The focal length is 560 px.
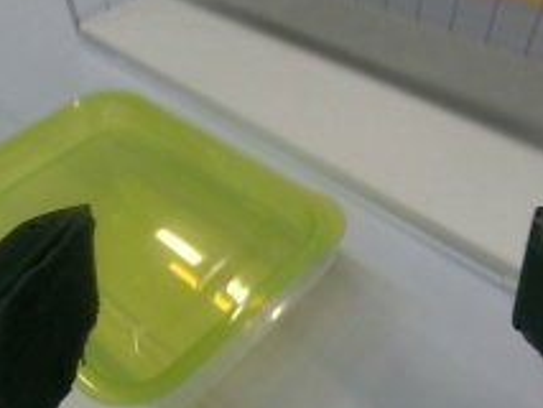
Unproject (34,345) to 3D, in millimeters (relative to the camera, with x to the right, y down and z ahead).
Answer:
(-31, 19, 71)

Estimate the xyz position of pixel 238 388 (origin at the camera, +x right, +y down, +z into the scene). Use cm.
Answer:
(-1.3, 7.2, 21.5)

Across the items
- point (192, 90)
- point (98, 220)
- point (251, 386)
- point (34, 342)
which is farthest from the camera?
point (192, 90)

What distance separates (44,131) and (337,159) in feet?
0.470

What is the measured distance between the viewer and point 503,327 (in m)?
0.231

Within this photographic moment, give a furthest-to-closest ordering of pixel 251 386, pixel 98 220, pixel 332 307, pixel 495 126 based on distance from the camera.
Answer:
pixel 495 126, pixel 98 220, pixel 332 307, pixel 251 386

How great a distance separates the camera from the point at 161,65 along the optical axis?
35.6 centimetres

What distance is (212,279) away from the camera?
0.251 m

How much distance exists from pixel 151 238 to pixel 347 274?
95 mm

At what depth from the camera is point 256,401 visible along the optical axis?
21.1cm

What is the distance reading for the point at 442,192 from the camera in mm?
267

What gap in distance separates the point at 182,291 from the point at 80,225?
0.165 m

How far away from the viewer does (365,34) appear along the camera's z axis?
0.374 m

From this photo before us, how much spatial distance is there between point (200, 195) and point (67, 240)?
0.645 ft

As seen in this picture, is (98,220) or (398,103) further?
(398,103)

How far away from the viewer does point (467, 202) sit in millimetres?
262

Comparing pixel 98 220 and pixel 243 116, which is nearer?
pixel 98 220

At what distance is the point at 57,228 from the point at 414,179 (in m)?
0.218

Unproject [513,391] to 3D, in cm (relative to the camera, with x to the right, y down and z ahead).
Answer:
(9.2, 7.1, 21.1)

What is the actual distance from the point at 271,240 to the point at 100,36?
21.8cm

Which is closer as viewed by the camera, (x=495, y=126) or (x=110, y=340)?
(x=110, y=340)

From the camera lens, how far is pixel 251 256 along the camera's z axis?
258 millimetres

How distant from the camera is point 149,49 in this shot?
0.370m
